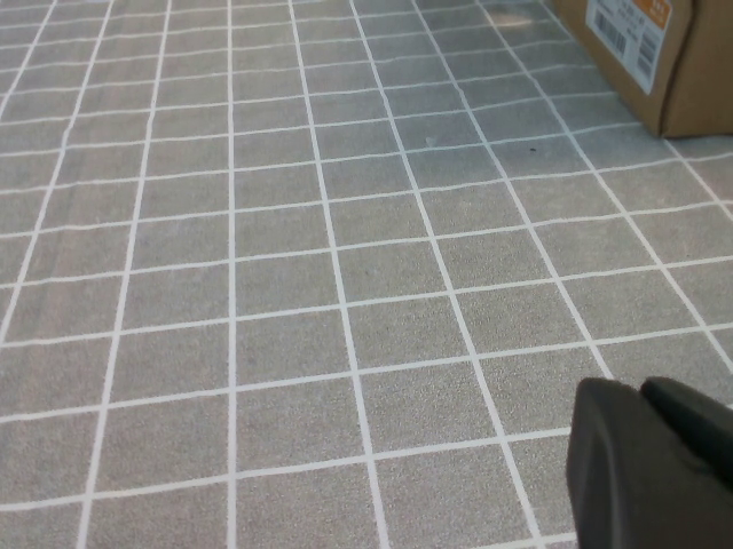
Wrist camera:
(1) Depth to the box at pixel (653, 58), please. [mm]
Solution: 387 mm
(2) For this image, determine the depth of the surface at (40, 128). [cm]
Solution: 43.7 cm
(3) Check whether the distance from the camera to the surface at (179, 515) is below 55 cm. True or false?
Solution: true
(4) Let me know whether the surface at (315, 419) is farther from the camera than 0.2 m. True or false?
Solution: true
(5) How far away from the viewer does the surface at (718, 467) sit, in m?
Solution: 0.081 m
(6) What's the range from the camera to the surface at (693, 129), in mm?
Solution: 394 mm
